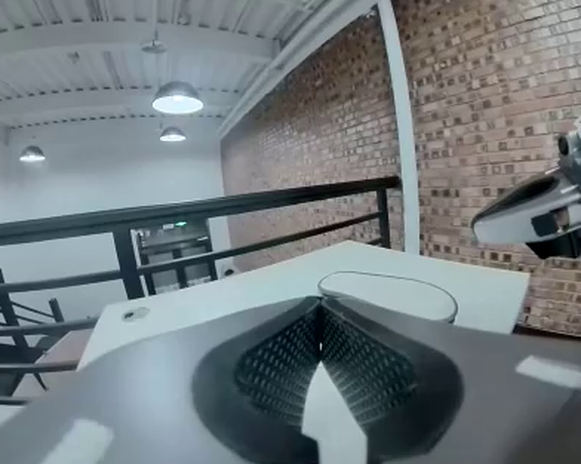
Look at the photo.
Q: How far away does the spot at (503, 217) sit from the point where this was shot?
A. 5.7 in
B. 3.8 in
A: A.
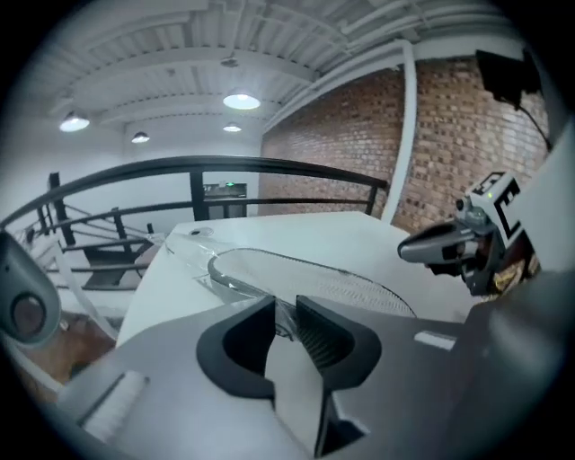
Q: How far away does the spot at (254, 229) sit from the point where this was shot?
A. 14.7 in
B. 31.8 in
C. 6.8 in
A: A.
